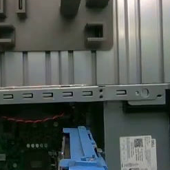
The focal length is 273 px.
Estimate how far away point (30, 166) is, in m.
0.458
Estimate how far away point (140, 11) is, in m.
0.475
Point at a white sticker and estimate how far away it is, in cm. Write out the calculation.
Position in the image: (139, 159)
Edges: (120, 169), (156, 168)
Apparent span = √((156 - 120)² + (169 - 168)²) = 36 px
Real span ≈ 4.2 cm
Distance from the camera = focal length · real span / apparent span = 273 · 4.2 / 36 = 31.9 cm
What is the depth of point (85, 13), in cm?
46.8
